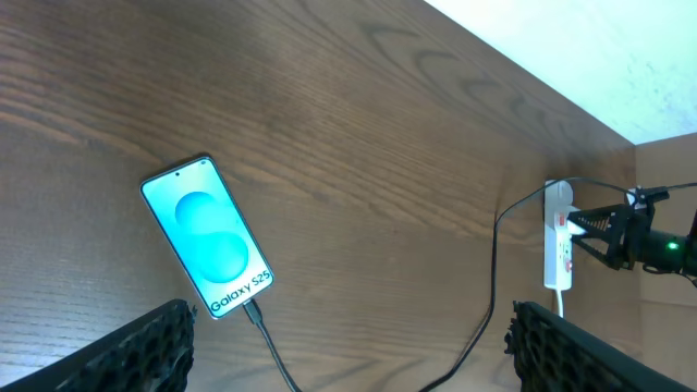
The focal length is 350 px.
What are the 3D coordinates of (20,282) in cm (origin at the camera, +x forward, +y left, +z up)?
(26.9, 25.5, -6.6)

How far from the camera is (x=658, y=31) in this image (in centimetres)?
56.6

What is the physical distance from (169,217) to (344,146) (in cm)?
21.6

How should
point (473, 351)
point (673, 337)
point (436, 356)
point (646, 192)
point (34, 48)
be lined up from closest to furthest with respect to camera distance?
point (34, 48), point (436, 356), point (473, 351), point (646, 192), point (673, 337)

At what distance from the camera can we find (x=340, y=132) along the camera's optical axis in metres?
0.442

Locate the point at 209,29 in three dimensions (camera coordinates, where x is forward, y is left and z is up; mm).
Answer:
(367, 148, 174)

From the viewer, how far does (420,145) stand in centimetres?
51.6

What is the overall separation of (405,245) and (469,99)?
281 millimetres

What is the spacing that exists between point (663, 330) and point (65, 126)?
3.945ft

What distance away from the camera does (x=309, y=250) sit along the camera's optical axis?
0.404 metres

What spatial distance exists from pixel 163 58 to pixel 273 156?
0.141 metres

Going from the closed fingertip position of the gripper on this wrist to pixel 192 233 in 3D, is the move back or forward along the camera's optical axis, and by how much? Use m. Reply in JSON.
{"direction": "forward", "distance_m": 0.235}

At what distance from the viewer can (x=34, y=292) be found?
0.273 m

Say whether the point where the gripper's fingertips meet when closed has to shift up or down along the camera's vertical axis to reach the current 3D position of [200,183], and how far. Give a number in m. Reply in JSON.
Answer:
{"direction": "up", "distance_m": 0.046}

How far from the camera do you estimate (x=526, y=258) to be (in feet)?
2.071

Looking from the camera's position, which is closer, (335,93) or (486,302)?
(335,93)

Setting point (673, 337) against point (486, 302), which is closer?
point (486, 302)

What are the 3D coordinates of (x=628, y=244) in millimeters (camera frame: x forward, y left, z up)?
(542, -429, -74)

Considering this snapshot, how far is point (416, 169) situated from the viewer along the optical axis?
1.664ft

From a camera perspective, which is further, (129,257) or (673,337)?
(673,337)

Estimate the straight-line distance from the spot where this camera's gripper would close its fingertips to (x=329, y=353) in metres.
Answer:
0.343

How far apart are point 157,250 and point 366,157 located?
0.261 metres

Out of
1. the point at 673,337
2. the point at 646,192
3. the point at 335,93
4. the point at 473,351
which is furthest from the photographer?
the point at 673,337

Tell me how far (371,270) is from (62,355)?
1.011ft

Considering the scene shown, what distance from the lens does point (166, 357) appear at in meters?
0.083

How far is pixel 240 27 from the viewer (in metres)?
0.385

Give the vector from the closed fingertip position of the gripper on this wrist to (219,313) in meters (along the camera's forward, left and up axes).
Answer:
(0.243, 0.126, -0.078)
